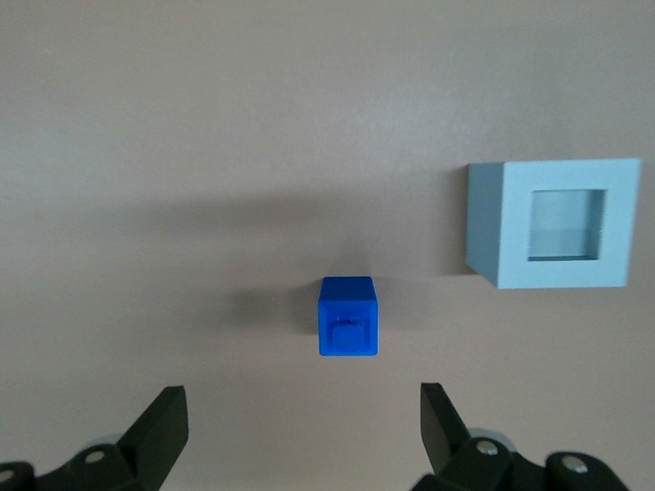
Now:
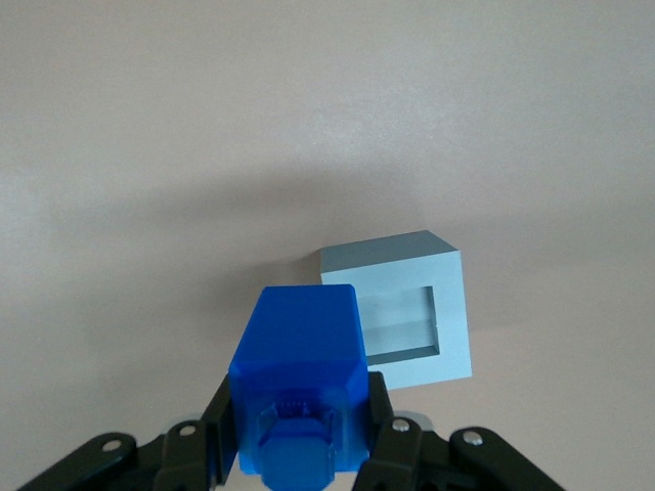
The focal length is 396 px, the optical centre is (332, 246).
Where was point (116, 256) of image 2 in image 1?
[269, 143]
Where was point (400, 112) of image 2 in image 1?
[568, 40]
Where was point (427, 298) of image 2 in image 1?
[593, 204]
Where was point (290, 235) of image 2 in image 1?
[440, 146]
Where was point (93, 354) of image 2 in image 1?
[227, 238]
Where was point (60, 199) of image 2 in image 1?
[229, 80]
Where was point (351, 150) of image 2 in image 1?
[514, 72]
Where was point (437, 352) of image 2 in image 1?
[595, 258]
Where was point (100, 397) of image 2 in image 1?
[225, 282]
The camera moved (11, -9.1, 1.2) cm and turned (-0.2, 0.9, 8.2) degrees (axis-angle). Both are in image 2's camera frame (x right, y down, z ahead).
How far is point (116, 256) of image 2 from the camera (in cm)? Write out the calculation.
Match in image 1: (269, 143)
Lens distortion: small
Corrected for the turn = (269, 143) rotated by (0.2, -0.9, -8.2) degrees = (248, 152)
Shift in x = 248 − 116 = 132 px
Pixels from centre = 248 − 332 = -84 px
Depth = (focal length × move right − pixels from centre × move ahead) / shift = (396 × 11 − (-84) × 1.2) / 132 = (4356 − (-100.8)) / 132 = 4456.8 / 132 = 33.8 cm
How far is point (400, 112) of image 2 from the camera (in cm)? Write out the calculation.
Match in image 1: (568, 40)
Lens distortion: small
Corrected for the turn = (568, 40) rotated by (0.2, -0.9, -8.2) degrees = (529, 9)
Shift in x = 529 − 400 = 129 px
Pixels from centre = 529 − 332 = 197 px
Depth = (focal length × move right − pixels from centre × move ahead) / shift = (396 × 11 − 197 × 1.2) / 129 = (4356 − 236.4) / 129 = 4119.6 / 129 = 31.9 cm
